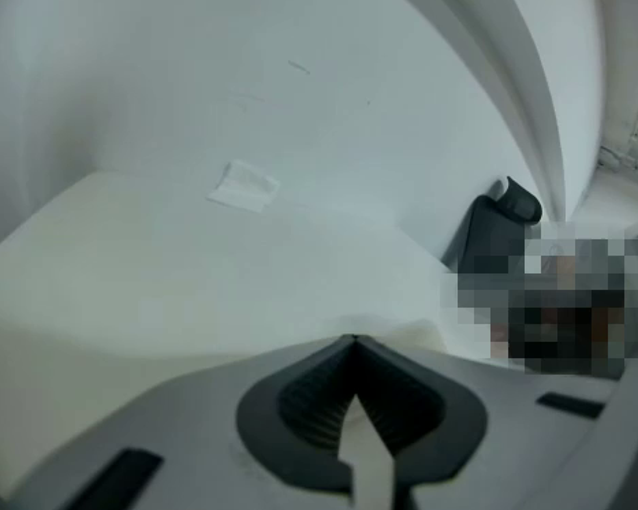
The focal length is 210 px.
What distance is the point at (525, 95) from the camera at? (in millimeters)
430
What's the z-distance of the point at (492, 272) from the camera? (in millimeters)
861
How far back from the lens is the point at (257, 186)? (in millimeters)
430
